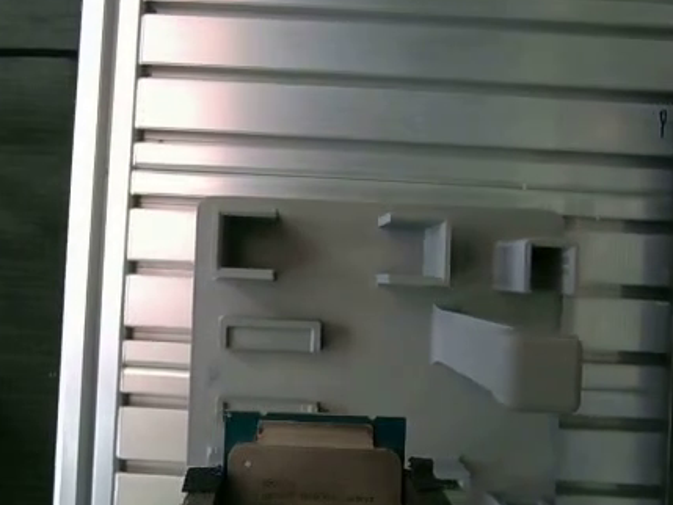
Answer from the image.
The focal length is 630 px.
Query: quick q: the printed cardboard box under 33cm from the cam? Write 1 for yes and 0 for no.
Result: Not visible.
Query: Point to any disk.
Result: Not visible.
